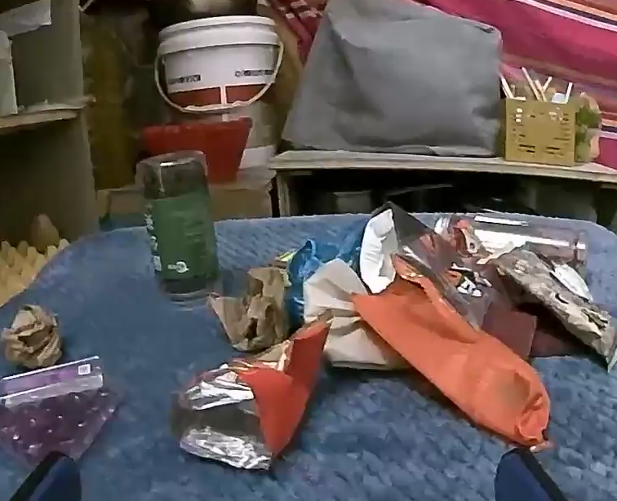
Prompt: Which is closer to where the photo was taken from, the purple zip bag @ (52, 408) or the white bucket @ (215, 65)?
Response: purple zip bag

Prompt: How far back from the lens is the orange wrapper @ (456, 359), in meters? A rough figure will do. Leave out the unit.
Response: 0.27

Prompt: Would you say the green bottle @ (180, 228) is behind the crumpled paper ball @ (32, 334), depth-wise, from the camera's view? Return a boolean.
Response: True

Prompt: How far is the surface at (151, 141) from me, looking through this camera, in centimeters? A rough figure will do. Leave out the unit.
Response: 95

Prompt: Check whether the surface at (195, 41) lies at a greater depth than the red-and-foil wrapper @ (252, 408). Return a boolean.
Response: True

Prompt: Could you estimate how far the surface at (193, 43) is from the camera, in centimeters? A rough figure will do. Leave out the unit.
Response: 106

